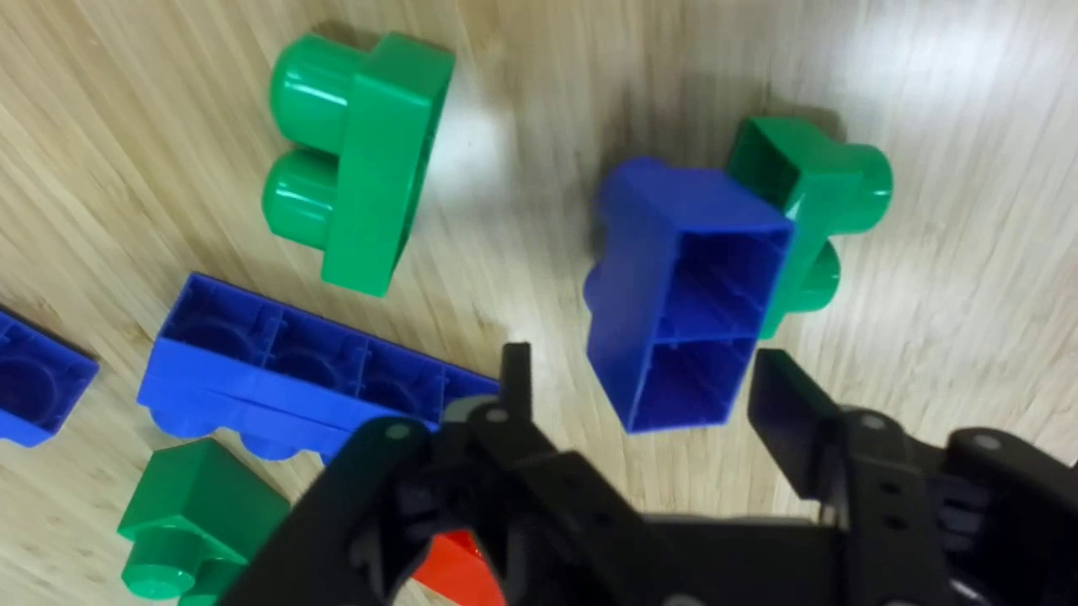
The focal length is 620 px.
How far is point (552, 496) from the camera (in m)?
0.091
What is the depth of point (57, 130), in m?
0.176
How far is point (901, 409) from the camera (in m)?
0.282
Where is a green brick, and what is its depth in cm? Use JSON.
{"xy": [809, 209], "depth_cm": 15.8}
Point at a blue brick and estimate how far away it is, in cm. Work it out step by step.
Position in the image: (632, 282)
Opposite edges: (657, 431), (703, 169)
Size in pixels = √((703 - 657)² + (431 - 169)²) = 266 px
Physical size ≈ 7.3 cm
Depth = focal length × physical size / size in pixels = 620 × 7.3 / 266 = 17.0 cm
